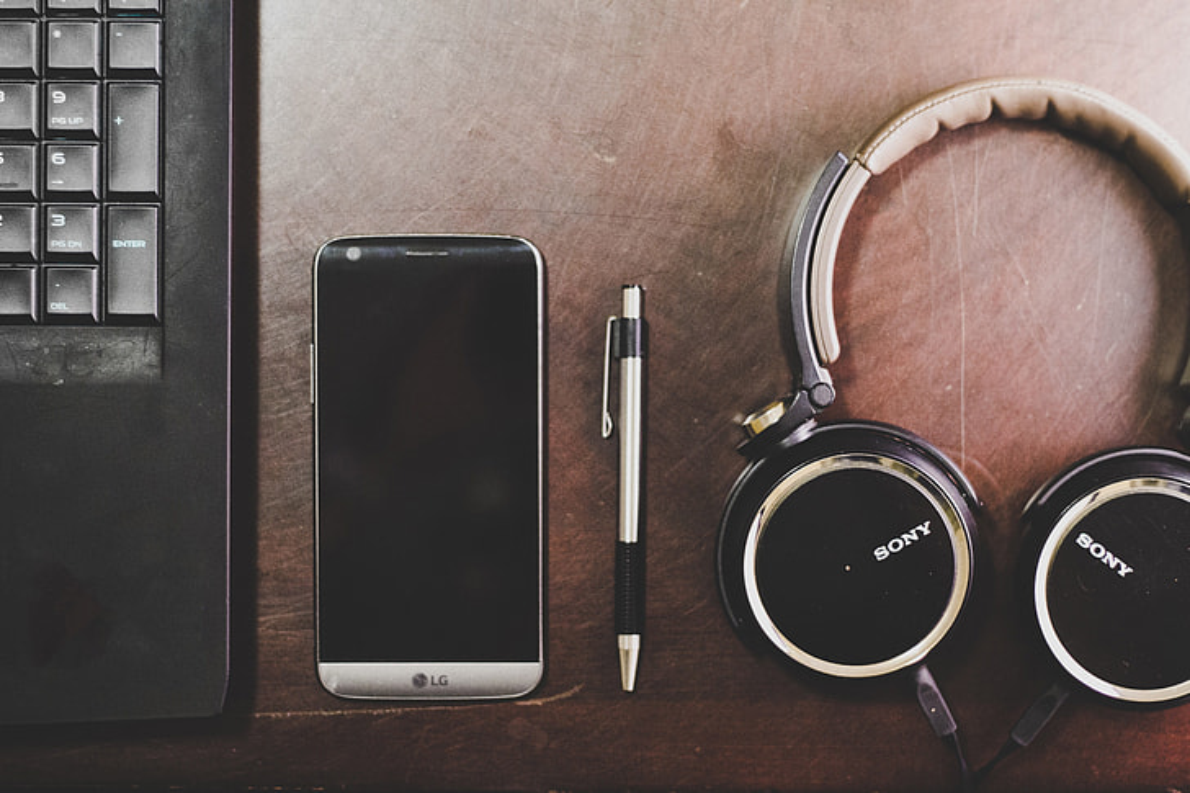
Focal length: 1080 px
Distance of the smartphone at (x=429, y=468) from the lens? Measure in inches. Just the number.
13.8
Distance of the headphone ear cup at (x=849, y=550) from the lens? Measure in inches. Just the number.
13.1
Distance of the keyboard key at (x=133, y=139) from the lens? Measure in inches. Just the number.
13.0
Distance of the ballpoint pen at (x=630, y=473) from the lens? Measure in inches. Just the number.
13.7
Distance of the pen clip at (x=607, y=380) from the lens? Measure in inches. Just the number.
13.8
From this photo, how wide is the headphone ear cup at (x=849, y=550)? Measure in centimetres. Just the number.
8.4
